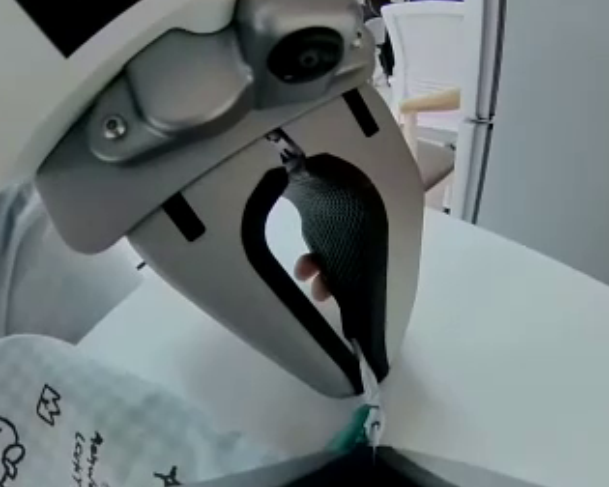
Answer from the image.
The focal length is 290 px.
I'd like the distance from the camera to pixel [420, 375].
0.120 meters

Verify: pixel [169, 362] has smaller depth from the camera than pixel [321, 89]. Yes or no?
No

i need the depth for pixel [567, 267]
0.139 meters

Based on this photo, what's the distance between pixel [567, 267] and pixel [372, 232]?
0.140 meters

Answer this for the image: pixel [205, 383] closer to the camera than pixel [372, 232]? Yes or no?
No

